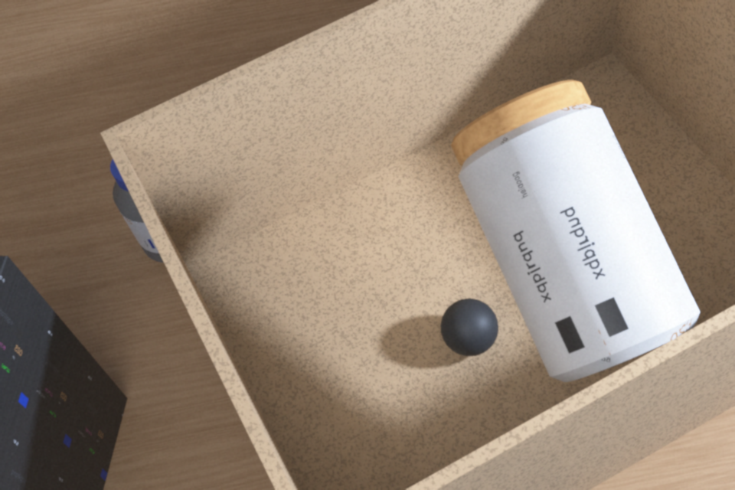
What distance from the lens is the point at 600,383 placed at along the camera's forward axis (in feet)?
1.664

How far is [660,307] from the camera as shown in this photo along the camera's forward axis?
51.0cm

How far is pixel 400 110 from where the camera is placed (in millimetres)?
747

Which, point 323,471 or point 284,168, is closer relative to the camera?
point 323,471

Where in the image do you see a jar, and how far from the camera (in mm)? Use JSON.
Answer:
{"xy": [572, 231], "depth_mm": 514}

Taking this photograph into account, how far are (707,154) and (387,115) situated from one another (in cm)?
24.5

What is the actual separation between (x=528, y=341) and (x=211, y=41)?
0.396m

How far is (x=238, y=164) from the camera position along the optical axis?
704 mm

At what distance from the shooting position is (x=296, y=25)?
0.885m

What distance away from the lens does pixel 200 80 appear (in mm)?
865

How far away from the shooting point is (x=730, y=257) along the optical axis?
72.0 cm

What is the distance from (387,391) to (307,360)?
6.2cm

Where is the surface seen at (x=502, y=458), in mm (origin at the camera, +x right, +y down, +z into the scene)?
(68, 107, 503)

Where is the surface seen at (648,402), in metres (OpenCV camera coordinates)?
(0.155, 0.087, 0.555)

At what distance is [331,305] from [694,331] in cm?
29.4

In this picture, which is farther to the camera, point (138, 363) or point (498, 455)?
point (138, 363)

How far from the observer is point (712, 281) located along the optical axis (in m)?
0.712

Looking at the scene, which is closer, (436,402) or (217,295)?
(436,402)
